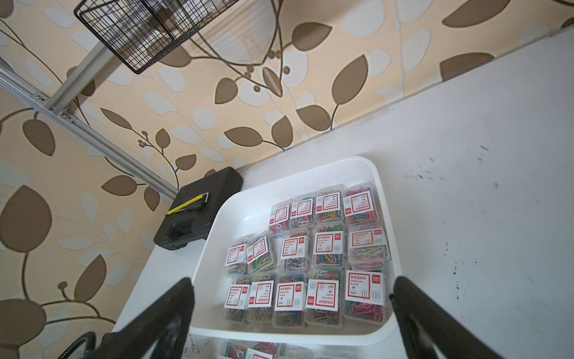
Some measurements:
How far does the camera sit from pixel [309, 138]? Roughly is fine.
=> About 603 millimeters.
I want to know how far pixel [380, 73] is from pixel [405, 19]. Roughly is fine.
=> I'd say 99 millimeters.
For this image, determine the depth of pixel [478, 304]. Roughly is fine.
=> That's 221 millimeters.
